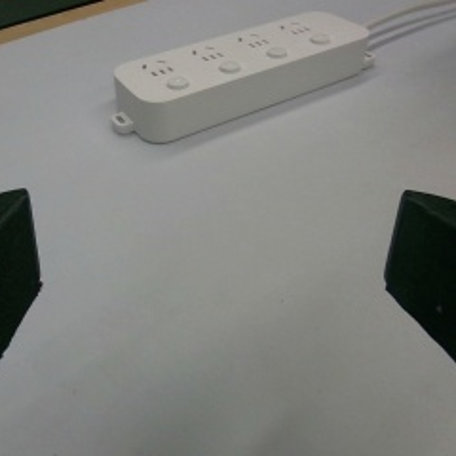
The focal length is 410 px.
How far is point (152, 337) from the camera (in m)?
0.183
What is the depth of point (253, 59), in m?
0.299
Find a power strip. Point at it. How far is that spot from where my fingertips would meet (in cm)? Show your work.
Where the fingertips would meet: pixel (219, 235), depth ≈ 11.2 cm
Power strip: pixel (200, 84), depth ≈ 27.7 cm
Forward = object depth - fingertip depth = 27.7 - 11.2 = 16.5 cm
Right of the fingertips ≈ 0.2 cm
Down from the fingertips ≈ -9.9 cm
Straight-line distance = √(forward² + right² + down²) = √(16.5² + 0.2² + (-9.9)²) = 19.2 cm
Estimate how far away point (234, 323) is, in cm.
18.6
